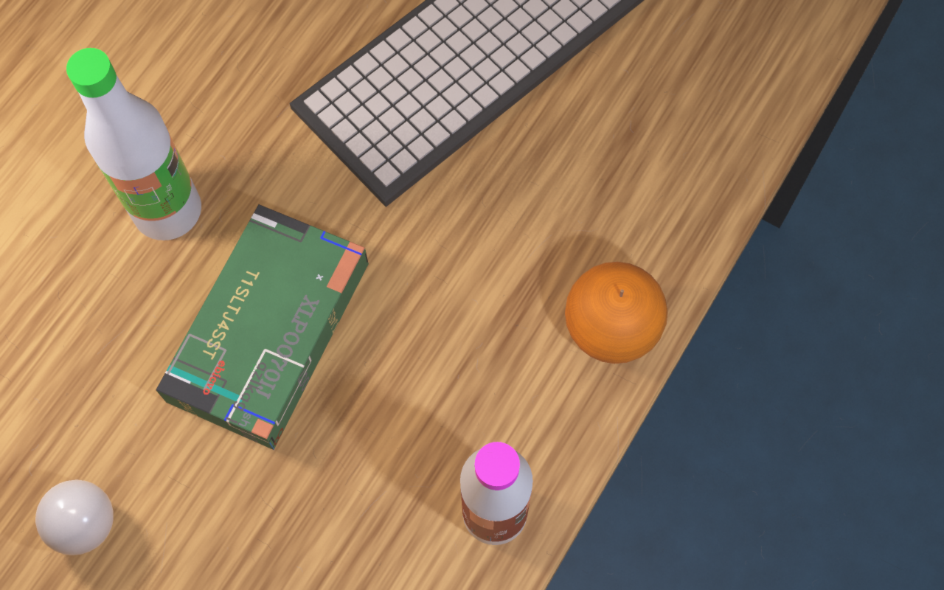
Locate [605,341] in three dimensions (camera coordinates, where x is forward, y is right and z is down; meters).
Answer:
(0.972, 0.104, 0.036)

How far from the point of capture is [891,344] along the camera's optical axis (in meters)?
1.680

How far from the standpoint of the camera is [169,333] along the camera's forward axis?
1.040 m

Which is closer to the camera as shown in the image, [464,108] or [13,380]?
[13,380]

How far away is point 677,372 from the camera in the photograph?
1.668 m

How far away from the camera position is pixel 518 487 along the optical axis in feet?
2.809

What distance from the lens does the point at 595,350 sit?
3.225 feet

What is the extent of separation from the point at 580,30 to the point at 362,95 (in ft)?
0.671

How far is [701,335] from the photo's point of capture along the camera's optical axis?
168.7 cm

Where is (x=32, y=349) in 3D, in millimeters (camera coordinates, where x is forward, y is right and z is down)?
(1036, -364, 45)

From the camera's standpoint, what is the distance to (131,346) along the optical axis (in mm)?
1036

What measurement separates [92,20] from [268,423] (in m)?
0.438

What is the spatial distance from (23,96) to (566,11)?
49.2 centimetres

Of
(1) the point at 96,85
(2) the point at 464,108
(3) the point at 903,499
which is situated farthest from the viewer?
(3) the point at 903,499

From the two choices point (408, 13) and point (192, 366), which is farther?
point (408, 13)

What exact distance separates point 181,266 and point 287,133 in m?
0.152

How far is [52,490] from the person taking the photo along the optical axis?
0.945 m
